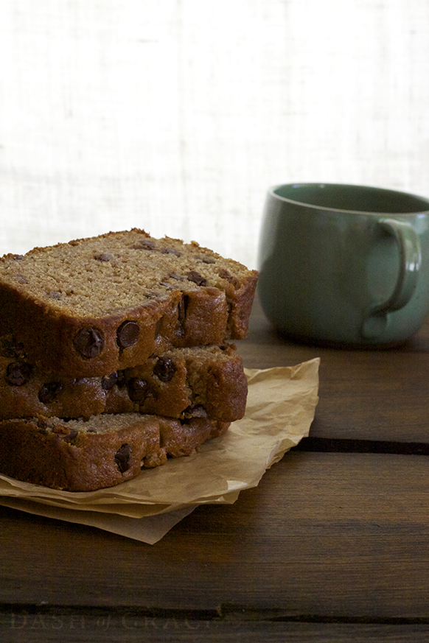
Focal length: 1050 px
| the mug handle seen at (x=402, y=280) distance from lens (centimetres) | 56.4 |
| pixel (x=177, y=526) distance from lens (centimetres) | 41.7 |
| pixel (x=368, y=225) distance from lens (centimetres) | 56.9 |
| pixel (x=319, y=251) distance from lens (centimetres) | 58.0 |
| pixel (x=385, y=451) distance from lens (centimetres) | 48.4 |
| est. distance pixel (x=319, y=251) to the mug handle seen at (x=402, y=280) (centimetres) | 4.9 |
